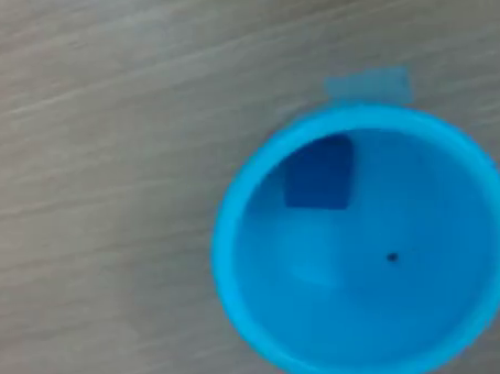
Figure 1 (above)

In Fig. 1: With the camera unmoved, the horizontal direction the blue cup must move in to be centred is left.
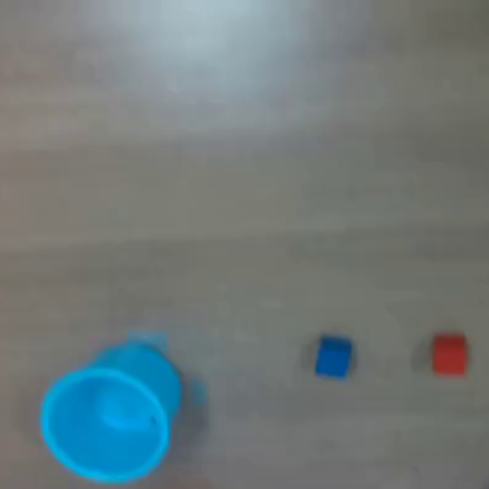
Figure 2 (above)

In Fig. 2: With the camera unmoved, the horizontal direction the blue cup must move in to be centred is right.
